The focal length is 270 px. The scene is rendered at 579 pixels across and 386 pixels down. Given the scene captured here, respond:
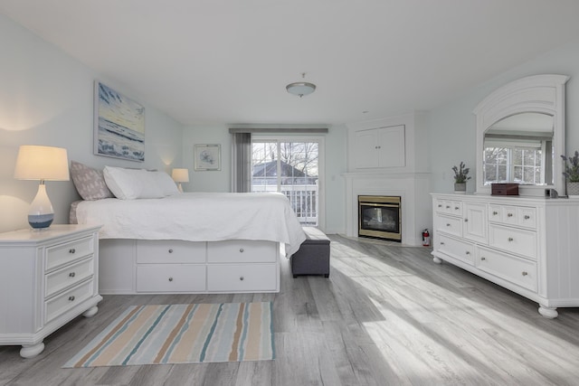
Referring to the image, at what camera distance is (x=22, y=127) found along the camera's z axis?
6.86 feet

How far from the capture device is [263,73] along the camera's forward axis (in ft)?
9.78

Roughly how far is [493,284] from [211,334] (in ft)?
8.94

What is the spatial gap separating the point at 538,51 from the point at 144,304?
428 centimetres

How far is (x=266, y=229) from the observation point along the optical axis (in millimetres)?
2391

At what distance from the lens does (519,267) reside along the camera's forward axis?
2273mm

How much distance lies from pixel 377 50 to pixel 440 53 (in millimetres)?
628

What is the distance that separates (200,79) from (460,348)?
3431 mm

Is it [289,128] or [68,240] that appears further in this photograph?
[289,128]

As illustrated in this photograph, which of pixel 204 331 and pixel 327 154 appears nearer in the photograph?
pixel 204 331

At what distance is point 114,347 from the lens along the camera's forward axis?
1647 millimetres

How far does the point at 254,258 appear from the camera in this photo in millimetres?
2494

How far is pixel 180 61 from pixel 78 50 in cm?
87

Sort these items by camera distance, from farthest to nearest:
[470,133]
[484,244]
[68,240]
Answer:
1. [470,133]
2. [484,244]
3. [68,240]

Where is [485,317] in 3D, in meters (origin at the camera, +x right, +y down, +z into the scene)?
(1.47, 0.94, 2.02)

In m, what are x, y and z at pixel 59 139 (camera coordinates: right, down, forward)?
(-2.07, -0.48, 2.42)

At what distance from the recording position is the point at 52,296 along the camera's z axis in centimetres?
166

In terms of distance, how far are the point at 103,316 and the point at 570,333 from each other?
3315 millimetres

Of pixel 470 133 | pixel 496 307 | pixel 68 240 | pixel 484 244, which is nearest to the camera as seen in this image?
pixel 68 240

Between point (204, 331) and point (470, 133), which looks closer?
point (204, 331)

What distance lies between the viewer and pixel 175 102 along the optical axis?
3992mm

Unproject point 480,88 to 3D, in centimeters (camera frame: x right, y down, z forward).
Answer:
(244, -134, 342)

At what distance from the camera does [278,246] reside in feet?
8.15
